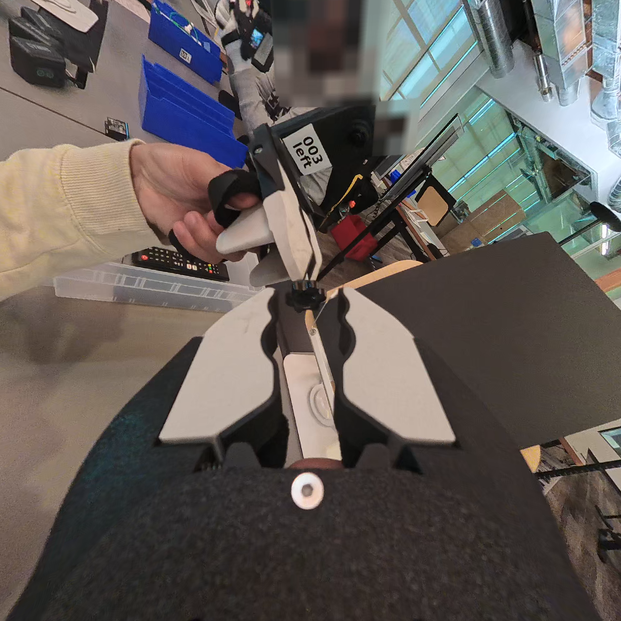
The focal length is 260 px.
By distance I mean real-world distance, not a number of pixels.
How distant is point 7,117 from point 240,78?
2.456ft

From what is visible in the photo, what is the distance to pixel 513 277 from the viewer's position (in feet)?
1.38

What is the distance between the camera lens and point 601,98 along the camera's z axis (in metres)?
3.32

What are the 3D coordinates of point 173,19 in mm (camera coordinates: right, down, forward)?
(-586, -1248, 1118)

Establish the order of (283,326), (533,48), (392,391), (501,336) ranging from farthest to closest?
(533,48) → (283,326) → (501,336) → (392,391)

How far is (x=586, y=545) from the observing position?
252.7 cm

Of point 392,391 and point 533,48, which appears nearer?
point 392,391

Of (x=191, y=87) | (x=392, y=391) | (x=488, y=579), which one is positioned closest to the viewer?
(x=488, y=579)

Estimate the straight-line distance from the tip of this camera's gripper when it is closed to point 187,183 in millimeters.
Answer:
145

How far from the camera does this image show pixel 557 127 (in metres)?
4.02

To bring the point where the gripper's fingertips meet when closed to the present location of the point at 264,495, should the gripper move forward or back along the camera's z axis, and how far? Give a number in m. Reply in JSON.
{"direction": "back", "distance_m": 0.095}

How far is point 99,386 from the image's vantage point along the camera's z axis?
0.33 meters

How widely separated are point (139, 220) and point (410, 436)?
267mm

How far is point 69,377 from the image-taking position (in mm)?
319

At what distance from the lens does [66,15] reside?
0.76 metres

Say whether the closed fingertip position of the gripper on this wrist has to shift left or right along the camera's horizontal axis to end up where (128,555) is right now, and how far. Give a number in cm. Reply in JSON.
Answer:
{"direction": "left", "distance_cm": 2.8}

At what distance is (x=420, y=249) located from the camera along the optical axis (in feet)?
8.00

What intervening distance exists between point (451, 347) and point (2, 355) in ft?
1.84

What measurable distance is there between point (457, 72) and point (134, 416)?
7.30 m

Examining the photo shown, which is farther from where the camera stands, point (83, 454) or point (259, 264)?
point (83, 454)

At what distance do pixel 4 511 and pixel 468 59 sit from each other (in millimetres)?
7440

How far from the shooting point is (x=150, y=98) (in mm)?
642

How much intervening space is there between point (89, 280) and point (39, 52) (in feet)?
1.89

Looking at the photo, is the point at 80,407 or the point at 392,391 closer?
the point at 392,391

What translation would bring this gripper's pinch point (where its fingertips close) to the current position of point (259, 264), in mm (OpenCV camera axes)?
(-40, -28, 67)

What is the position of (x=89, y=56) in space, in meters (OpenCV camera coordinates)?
(-0.620, -0.713, 0.730)

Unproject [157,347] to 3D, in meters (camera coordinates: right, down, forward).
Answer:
(-0.237, 0.058, 0.404)
